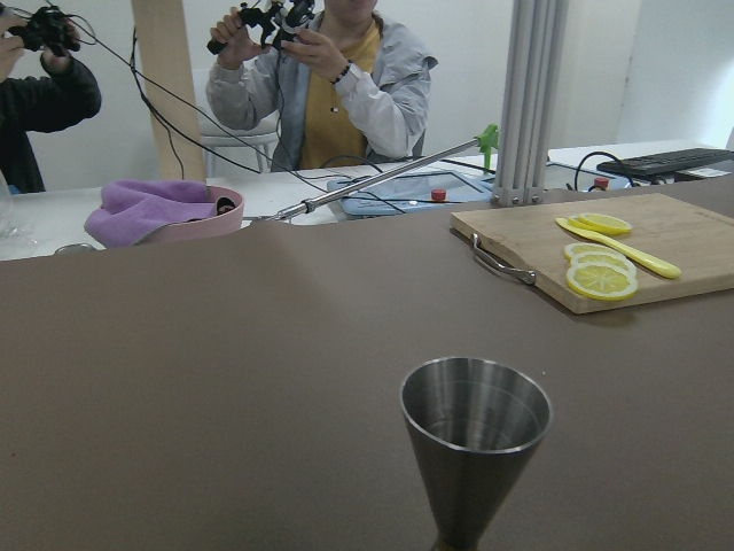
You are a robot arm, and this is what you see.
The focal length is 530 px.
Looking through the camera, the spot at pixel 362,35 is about 1361mm away.
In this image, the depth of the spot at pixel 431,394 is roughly 183mm.
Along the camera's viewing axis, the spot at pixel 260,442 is 314mm out.
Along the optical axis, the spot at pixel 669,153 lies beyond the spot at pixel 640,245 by 903mm.
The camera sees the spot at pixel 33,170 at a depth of 1354mm.
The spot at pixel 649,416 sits 339mm from the camera.
